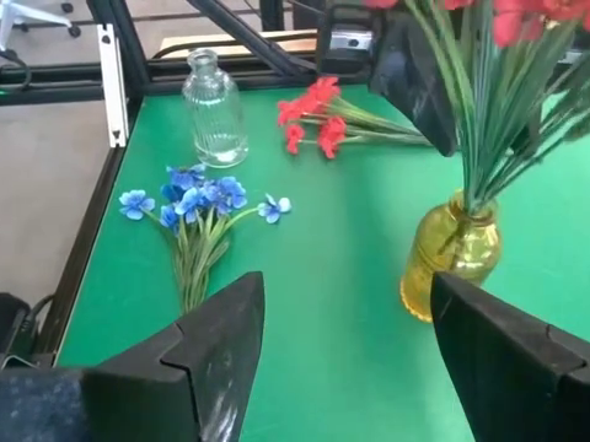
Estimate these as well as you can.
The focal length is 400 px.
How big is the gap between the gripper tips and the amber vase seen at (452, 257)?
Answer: 7.3 inches
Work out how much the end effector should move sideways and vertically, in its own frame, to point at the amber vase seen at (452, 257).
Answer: 3.3 inches right; 2.4 inches down
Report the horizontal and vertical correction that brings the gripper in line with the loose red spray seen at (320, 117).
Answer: 0.1 inches left; 0.2 inches up
